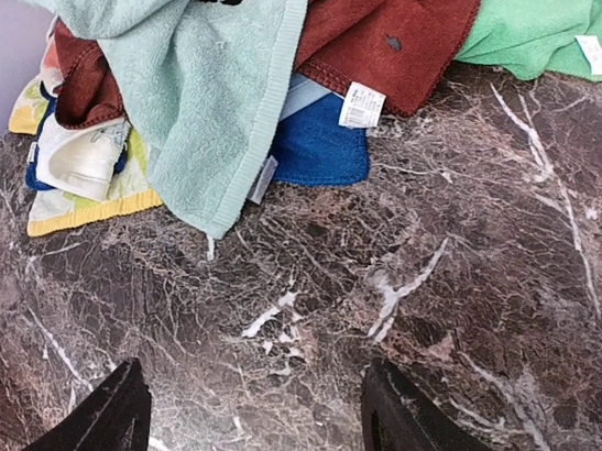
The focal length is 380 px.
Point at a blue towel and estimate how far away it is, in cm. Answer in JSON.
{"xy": [319, 149], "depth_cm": 23.6}
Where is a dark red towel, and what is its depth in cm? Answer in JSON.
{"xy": [385, 15], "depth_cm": 21.6}
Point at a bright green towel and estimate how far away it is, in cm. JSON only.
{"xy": [528, 12], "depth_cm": 20.7}
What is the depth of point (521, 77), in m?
0.217
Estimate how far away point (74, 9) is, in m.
0.193
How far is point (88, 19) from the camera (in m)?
0.200
